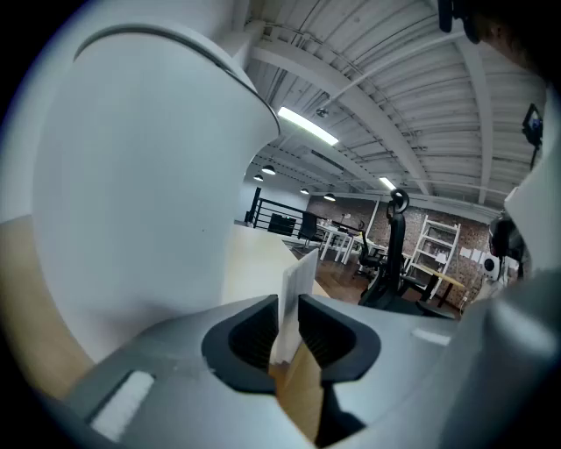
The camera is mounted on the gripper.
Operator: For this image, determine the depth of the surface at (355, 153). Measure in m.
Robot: 2.862 metres
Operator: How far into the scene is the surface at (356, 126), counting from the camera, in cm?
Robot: 195.5 centimetres
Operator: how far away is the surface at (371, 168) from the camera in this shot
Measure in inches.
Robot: 125.5 inches
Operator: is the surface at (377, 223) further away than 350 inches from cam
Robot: no
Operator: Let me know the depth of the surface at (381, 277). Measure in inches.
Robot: 27.4 inches
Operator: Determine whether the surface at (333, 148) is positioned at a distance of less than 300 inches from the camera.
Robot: yes
